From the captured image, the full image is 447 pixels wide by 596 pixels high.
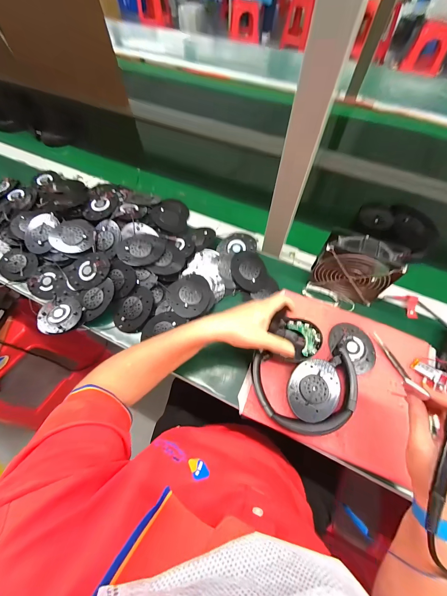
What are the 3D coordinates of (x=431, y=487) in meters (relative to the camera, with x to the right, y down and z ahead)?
(0.213, 0.194, 0.245)

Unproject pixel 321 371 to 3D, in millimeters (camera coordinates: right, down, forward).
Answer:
(148, 112, 365)

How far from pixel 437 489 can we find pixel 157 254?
484 millimetres

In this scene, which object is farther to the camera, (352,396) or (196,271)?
(196,271)

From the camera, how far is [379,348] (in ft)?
1.33

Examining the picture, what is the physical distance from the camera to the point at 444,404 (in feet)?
0.85

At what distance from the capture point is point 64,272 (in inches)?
18.09

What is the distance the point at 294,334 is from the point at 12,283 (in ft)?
1.77

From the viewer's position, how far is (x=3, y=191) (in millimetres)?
583

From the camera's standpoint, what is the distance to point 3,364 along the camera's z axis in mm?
692

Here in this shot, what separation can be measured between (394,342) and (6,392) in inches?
52.35

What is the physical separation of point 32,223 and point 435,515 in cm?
73.8

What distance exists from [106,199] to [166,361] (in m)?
0.37

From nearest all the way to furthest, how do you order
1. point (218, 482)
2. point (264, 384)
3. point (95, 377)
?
point (218, 482) → point (95, 377) → point (264, 384)

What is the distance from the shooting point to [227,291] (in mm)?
469

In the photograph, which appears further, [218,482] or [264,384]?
[264,384]

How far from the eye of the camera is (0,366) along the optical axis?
2.252ft

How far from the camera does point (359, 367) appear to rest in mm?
395

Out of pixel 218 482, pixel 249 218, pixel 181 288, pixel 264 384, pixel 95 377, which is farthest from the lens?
pixel 249 218

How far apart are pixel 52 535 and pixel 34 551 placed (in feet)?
0.04

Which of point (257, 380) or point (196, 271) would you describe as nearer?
point (257, 380)

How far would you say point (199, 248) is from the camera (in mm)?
501

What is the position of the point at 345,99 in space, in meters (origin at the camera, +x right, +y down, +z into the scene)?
(0.410, -0.671, 0.808)
